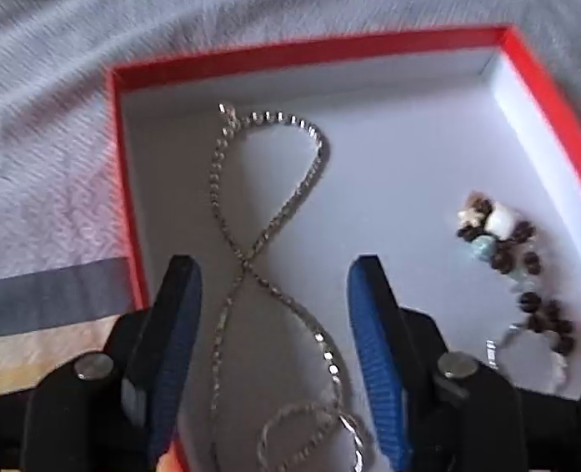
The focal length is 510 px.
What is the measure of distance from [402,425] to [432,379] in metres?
0.01

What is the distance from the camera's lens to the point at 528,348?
8.06 inches

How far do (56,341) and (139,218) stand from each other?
0.201 feet

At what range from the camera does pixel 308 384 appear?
189mm

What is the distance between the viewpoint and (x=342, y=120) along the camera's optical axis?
9.54 inches

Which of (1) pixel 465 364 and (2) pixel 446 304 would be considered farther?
(2) pixel 446 304

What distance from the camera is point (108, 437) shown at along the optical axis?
7.3 cm

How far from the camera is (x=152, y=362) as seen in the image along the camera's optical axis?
0.08 meters

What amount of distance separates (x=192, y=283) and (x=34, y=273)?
10.7 centimetres

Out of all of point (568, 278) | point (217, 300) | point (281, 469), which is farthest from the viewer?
point (568, 278)

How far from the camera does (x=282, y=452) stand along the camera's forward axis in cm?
17.6

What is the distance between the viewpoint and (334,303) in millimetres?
205

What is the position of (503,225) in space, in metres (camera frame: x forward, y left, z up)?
(0.220, -0.097, 0.002)

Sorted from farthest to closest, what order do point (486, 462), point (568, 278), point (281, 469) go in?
1. point (568, 278)
2. point (281, 469)
3. point (486, 462)

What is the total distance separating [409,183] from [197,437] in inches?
5.69

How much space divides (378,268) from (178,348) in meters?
0.05

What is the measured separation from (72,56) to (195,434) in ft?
0.63

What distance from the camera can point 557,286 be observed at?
218mm

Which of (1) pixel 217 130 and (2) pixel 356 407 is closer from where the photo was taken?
(2) pixel 356 407

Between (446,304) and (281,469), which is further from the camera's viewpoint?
(446,304)

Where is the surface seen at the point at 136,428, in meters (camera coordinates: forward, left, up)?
(0.075, 0.024, -0.031)

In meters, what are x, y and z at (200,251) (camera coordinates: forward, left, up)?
(0.205, 0.036, -0.007)

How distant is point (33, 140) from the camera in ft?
0.70
